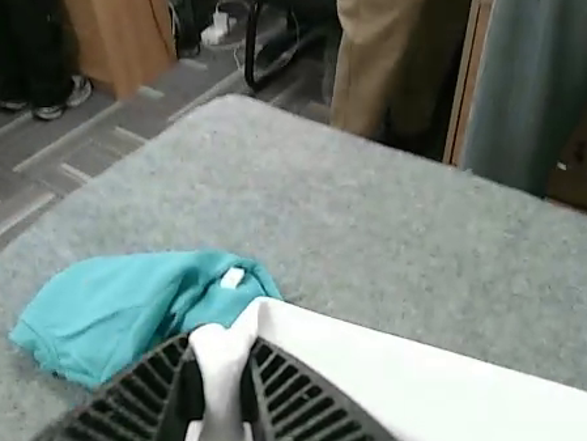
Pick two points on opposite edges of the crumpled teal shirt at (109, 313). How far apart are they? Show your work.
Real size: about 17.8 cm
Opposite edges: (28, 351), (235, 255)
Size in pixels = sqrt((235 - 28)^2 + (351 - 255)^2) = 228 px
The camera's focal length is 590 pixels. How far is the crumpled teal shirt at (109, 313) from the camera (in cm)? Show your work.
Distance = focal length * real size / size in pixels = 590 * 17.8 / 228 = 46.1 cm
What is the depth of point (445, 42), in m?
1.50
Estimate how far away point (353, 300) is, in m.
0.49
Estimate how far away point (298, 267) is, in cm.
51.7
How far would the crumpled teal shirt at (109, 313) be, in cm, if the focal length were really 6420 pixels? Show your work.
Distance = focal length * real size / size in pixels = 6420 * 17.8 / 228 = 501.2 cm
